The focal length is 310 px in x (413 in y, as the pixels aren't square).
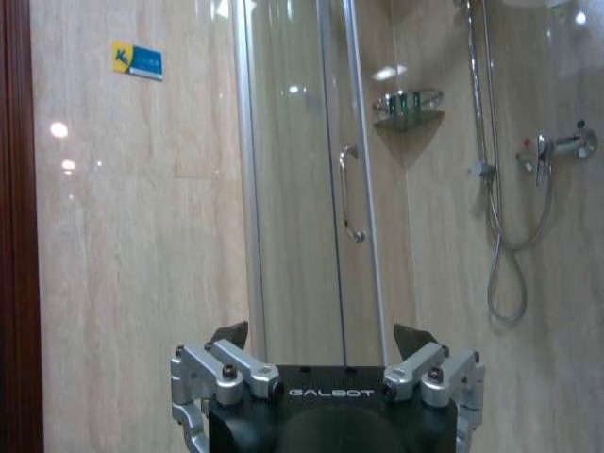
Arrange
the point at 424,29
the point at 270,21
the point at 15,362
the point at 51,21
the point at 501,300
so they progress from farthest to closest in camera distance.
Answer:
the point at 424,29, the point at 501,300, the point at 270,21, the point at 51,21, the point at 15,362

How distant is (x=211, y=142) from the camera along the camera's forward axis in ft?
3.161

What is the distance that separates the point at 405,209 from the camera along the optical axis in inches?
59.78

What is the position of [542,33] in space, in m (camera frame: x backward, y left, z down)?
(-1.119, -0.860, -0.536)

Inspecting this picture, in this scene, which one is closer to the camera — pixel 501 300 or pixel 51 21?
pixel 51 21

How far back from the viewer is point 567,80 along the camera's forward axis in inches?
41.87

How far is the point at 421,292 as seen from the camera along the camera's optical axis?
146.0cm

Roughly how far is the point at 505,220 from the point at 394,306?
20.37 inches

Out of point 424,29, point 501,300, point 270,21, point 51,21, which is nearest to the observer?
point 51,21

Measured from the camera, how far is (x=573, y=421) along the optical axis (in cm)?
104.8

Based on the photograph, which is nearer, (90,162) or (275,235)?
(90,162)

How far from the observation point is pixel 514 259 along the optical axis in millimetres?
1182

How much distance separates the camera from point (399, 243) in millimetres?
1473

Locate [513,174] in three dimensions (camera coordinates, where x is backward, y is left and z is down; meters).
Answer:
(-1.188, -0.805, -0.160)

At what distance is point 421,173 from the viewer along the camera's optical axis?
1475 millimetres

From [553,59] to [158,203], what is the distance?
137.9 cm

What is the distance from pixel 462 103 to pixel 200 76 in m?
1.079

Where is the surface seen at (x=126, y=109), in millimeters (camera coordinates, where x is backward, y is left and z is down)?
(-834, 490, -244)

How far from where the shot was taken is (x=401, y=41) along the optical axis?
1563 mm

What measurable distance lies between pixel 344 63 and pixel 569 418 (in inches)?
46.37

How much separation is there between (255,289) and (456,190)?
37.18 inches

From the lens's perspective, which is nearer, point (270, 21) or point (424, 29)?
point (270, 21)

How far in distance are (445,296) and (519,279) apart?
0.292m
